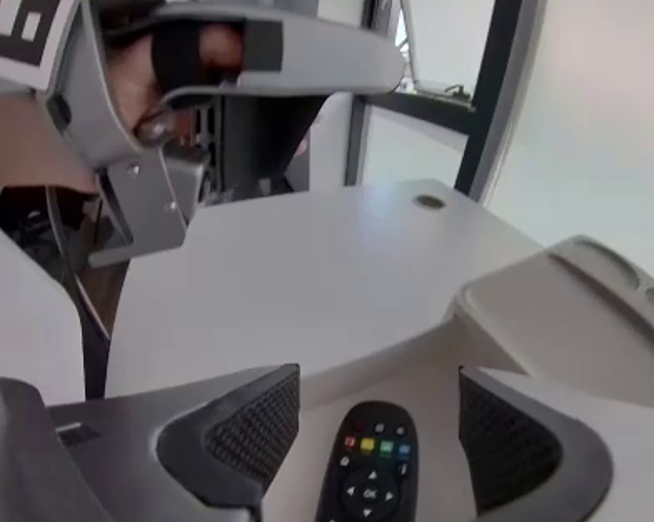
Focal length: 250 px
Straight-line distance, the spot at (x=381, y=20) to the spot at (x=224, y=252), in metres?
Answer: Approx. 1.49 m
Please determine whether the spot at (x=224, y=252) is closer to the camera than the spot at (x=381, y=20). (yes/no)
Answer: Yes
The spot at (x=271, y=331) — depth, in metres?
Answer: Approx. 0.24 m
Find the distance between the spot at (x=371, y=145) and the camera. [metres]
Answer: Approx. 1.41 m
farther from camera: the spot at (x=501, y=192) than the spot at (x=414, y=90)? (yes/no)
Answer: No
What's the range from the camera to the spot at (x=269, y=167), in metres?
Answer: Approx. 0.15 m
Using depth, how far is the spot at (x=271, y=331) from the spot at (x=269, y=167), in metres?
Answer: Approx. 0.15 m
So how far is the spot at (x=371, y=145) from the spot at (x=414, y=90), in metres?
Answer: Approx. 0.44 m
